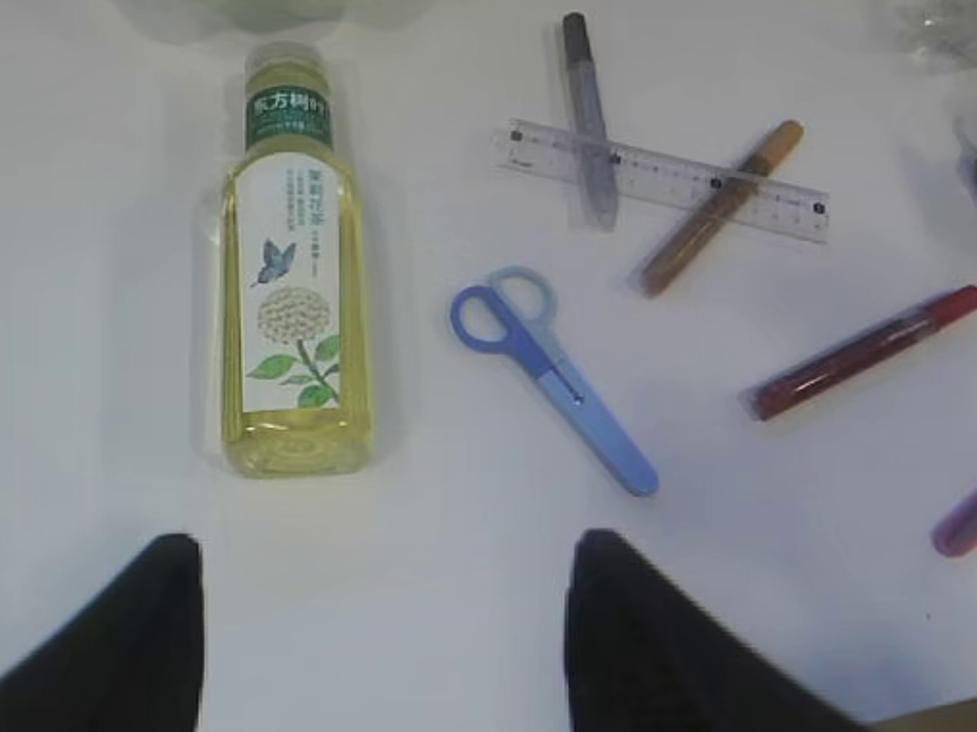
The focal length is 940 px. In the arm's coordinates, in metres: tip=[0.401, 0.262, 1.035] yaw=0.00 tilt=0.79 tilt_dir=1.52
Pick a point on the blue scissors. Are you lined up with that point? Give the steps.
Blue scissors: pixel (527, 341)
Where the gripper would land if it went straight down: (335, 713)
Offset right in the picture ≈ 0.085 m
Offset up in the picture ≈ 0.160 m
Picture right, in the arm's axes = (cos(yaw), sin(yaw)) = (cos(0.00), sin(0.00)) = (1.000, 0.000)
Picture up, in the arm's axes = (-sin(yaw), cos(yaw)) = (0.000, 1.000)
Move = offset right · picture right + offset up · picture up = 0.085 · (1.000, 0.000) + 0.160 · (0.000, 1.000) = (0.085, 0.160) m
Target = tip + move = (0.401, 0.262) + (0.085, 0.160) = (0.486, 0.422) m
Distance to move = √(0.085² + 0.160²) = 0.181 m
Lined up (within 0.02 m)? 0.181 ≥ 0.02, so no
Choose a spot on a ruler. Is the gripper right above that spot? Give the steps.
Ruler: pixel (792, 210)
Where the gripper would land if it went straight down: (335, 713)
Offset right in the picture ≈ 0.218 m
Offset up in the picture ≈ 0.231 m
Picture right, in the arm's axes = (cos(yaw), sin(yaw)) = (cos(0.00), sin(0.00)) = (1.000, 0.000)
Picture up, in the arm's axes = (-sin(yaw), cos(yaw)) = (0.000, 1.000)
Move = offset right · picture right + offset up · picture up = 0.218 · (1.000, 0.000) + 0.231 · (0.000, 1.000) = (0.218, 0.231) m
Target = tip + move = (0.401, 0.262) + (0.218, 0.231) = (0.619, 0.493) m
Distance to move = √(0.218² + 0.231²) = 0.318 m
Lined up (within 0.02 m)? 0.318 ≥ 0.02, so no
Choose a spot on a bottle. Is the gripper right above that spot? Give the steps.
Bottle: pixel (295, 384)
Where the gripper would land if it went straight down: (335, 713)
Offset right in the picture ≈ -0.019 m
Offset up in the picture ≈ 0.114 m
Picture right, in the arm's axes = (cos(yaw), sin(yaw)) = (cos(0.00), sin(0.00)) = (1.000, 0.000)
Picture up, in the arm's axes = (-sin(yaw), cos(yaw)) = (0.000, 1.000)
Move = offset right · picture right + offset up · picture up = -0.019 · (1.000, 0.000) + 0.114 · (0.000, 1.000) = (-0.019, 0.114) m
Target = tip + move = (0.401, 0.262) + (-0.019, 0.114) = (0.382, 0.376) m
Distance to move = √((-0.019)² + 0.114²) = 0.116 m
Lined up (within 0.02 m)? 0.116 ≥ 0.02, so no
